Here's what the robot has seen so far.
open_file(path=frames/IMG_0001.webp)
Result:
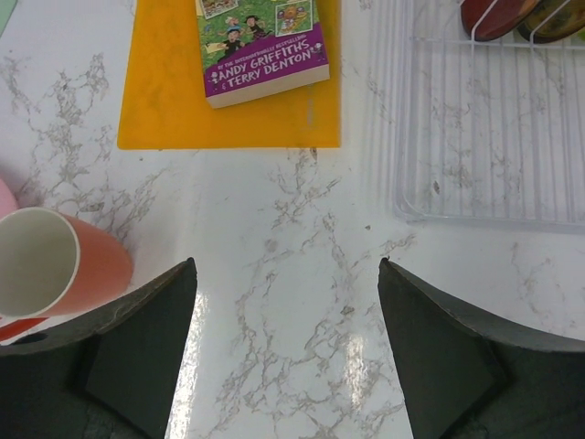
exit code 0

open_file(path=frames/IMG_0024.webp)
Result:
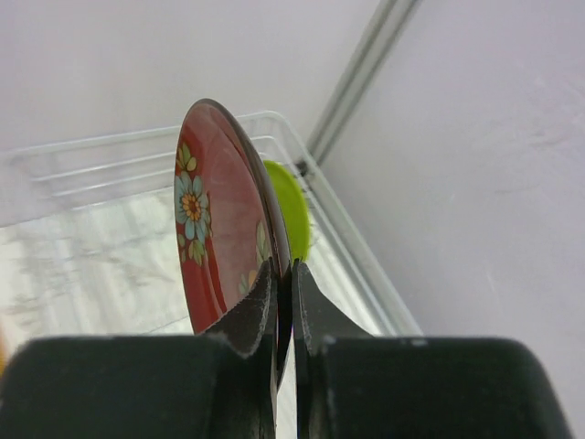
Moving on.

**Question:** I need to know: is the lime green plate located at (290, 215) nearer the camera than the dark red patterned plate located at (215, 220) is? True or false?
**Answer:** false

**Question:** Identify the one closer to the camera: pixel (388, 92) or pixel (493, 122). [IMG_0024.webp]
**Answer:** pixel (493, 122)

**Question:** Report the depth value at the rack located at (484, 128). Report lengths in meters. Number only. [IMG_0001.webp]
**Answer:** 0.368

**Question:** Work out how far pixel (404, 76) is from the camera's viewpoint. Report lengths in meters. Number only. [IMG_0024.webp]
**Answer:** 0.424

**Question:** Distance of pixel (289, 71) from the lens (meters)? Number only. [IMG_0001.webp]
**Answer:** 0.352

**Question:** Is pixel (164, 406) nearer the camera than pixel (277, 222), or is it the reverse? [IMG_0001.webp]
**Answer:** pixel (164, 406)

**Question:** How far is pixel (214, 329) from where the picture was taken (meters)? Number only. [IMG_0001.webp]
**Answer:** 0.340

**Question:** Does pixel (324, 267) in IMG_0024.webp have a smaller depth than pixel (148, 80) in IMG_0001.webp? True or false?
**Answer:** false

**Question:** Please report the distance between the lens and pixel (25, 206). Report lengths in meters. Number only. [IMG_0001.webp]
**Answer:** 0.380

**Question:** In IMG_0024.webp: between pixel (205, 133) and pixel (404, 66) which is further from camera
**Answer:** pixel (404, 66)

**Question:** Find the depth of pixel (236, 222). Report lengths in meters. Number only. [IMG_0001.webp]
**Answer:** 0.362

